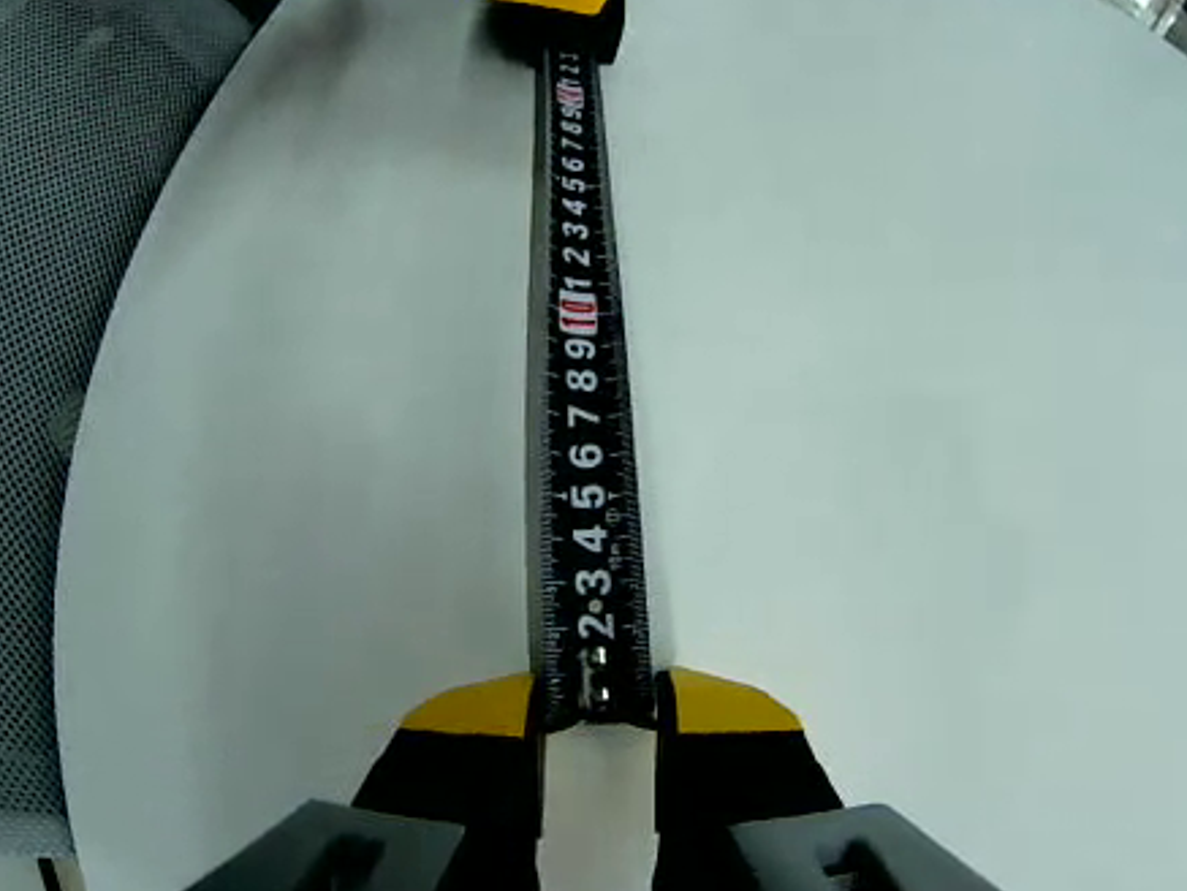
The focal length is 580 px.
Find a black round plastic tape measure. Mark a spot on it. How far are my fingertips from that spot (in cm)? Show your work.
Where the fingertips would meet: at (616, 651), depth ≈ 12.5 cm
Black round plastic tape measure: at (590, 596), depth ≈ 11.2 cm
Forward = object depth - fingertip depth = 11.2 - 12.5 = -1.3 cm
Right of the fingertips ≈ -0.6 cm
Down from the fingertips ≈ -2.0 cm
Distance = sqrt(forward^2 + right^2 + down^2) = sqrt((-1.3)^2 + (-0.6)^2 + (-2.0)^2) = 2.5 cm
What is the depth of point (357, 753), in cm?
11.4
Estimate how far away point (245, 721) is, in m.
0.115
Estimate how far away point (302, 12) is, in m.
0.239
